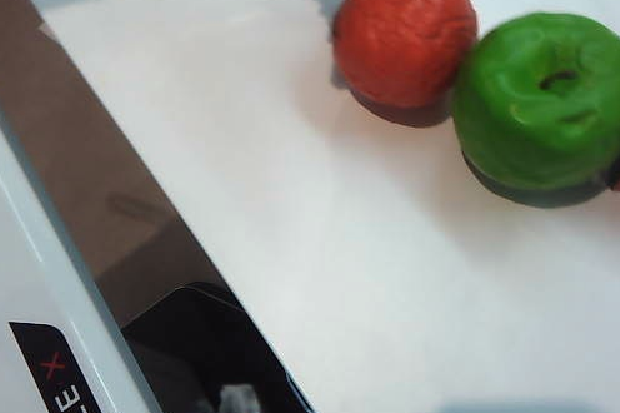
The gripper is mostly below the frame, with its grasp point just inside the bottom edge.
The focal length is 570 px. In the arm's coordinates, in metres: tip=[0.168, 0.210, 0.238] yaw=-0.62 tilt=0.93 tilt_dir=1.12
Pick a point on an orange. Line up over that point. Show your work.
Orange: at (405, 25)
Spot straight below the gripper: (348, 410)
Error right in the image ~ 0.039 m
Error up in the image ~ 0.171 m
Image right, in the arm's axes = (cos(yaw), sin(yaw)) = (cos(-0.62), sin(-0.62)) = (0.814, -0.581)
Image up, in the arm's axes = (-sin(yaw), cos(yaw)) = (0.581, 0.814)
Move = error right * image right + error up * image up = 0.039 * (0.814, -0.581) + 0.171 * (0.581, 0.814) = (0.131, 0.117) m
Target = tip + move = (0.168, 0.210) + (0.131, 0.117) = (0.299, 0.327) m
Distance to move = sqrt(0.131**2 + 0.117**2) = 0.176 m
Lined up already (within 0.02 m)? 0.176 >= 0.02, so no
